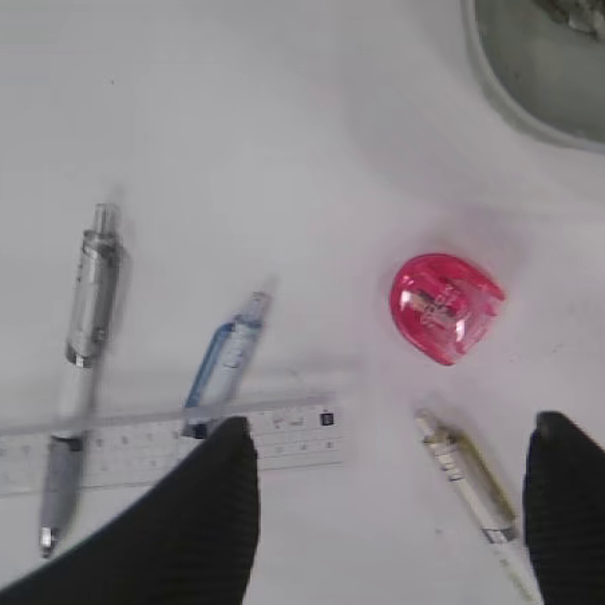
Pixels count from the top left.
the pen located at (450, 447) lateral offset from the gripper axis:
right: 1.0 inches
jaw tip to the pink pencil sharpener located at (443, 301) distance:
5.0 inches
gripper advance to level with the pen located at (450, 447):
4.4 inches
wrist image vertical delta from the gripper axis to the pen located at (450, 447):
down: 3.5 inches
